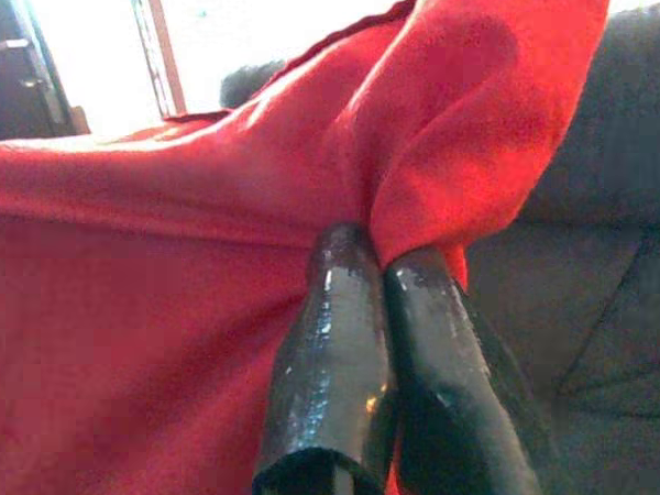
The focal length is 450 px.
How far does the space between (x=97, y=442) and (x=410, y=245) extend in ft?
0.279

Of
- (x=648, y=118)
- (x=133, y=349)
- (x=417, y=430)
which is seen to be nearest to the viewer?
(x=417, y=430)

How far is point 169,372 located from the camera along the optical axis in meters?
0.100

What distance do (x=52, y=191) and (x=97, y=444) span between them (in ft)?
0.203

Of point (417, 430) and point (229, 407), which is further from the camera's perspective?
point (229, 407)

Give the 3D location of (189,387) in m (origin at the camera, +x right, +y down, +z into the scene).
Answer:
(-0.031, 0.031, 0.098)

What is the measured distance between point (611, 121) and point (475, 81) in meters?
0.374

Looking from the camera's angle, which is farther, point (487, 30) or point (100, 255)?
point (100, 255)

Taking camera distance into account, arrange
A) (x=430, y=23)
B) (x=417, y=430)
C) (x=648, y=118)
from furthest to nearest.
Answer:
1. (x=648, y=118)
2. (x=430, y=23)
3. (x=417, y=430)

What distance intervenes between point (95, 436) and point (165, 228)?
2.00 inches

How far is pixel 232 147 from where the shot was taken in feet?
0.330

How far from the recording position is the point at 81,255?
0.375ft

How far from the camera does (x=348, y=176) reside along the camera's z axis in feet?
0.286

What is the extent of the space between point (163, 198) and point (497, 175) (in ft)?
0.245

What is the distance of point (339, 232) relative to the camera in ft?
0.266

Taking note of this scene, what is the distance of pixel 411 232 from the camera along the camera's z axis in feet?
0.247

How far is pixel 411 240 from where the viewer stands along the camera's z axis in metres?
0.075

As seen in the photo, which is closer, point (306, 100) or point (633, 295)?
point (306, 100)

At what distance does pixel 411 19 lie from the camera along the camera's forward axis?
0.083 metres

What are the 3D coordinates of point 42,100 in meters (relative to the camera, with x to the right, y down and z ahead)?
(-0.664, -0.339, 0.991)

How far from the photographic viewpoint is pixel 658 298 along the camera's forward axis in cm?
39.2

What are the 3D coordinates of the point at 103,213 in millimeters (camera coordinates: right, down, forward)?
(-56, -8, 108)
